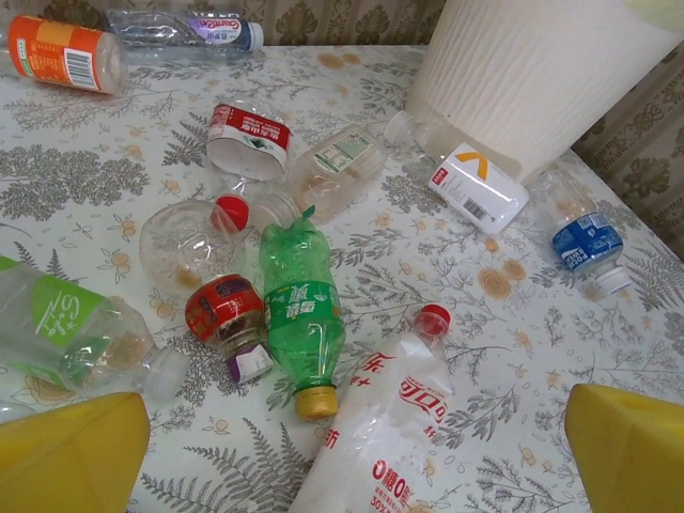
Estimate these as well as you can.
1. Reading the picture as a north-up map, is the white-labelled bottle near x=476, y=185 further south than the green bottle near x=301, y=322?
No.
2. Is the white ribbed bin near x=534, y=75 neither right of the centre nor in the exact middle of the photo?
No.
3. A tight bounding box around the white-labelled bottle near x=476, y=185 must grow to also include the green bottle near x=301, y=322. Which side edge has to be pushed outward, the left or right one?
Left.
4. If I put my fingers on the right side of the white-labelled bottle near x=476, y=185, from the camera's view, are they between the white-labelled bottle near x=476, y=185 and the green bottle near x=301, y=322?
No.
5. If you index the photo as a matrix with rows counted from the top, does the small red-labelled bottle near x=226, y=312 sit in an earlier row than the white-labelled bottle near x=476, y=185?
No.
6. Is a rightward sweep from the image centre the one that risks meeting the small red-labelled bottle near x=226, y=312?
No.
